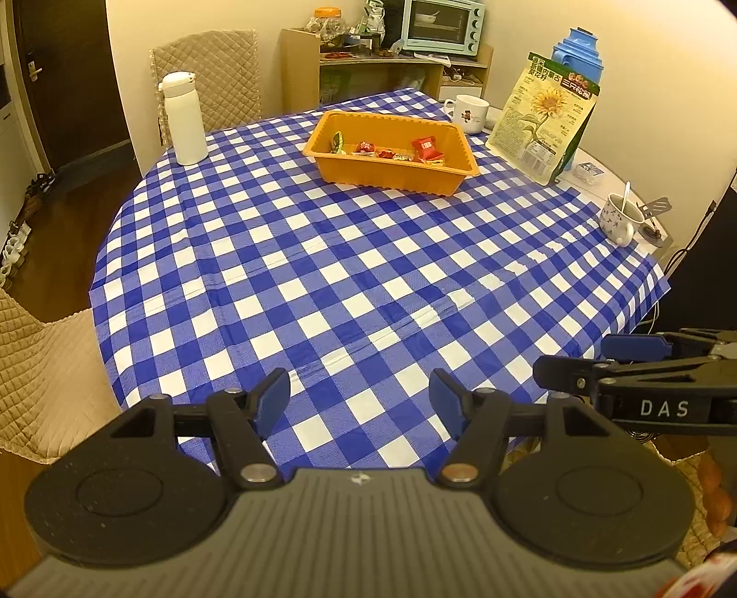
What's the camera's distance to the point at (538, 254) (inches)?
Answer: About 18.3 in.
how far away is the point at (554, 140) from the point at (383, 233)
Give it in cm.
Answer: They're about 43.7 cm apart.
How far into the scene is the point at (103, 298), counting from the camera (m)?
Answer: 0.361 m.
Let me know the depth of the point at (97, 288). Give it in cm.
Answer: Around 36.2 cm.
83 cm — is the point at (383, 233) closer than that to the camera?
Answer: yes
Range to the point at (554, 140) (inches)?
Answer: Roughly 22.3 in.
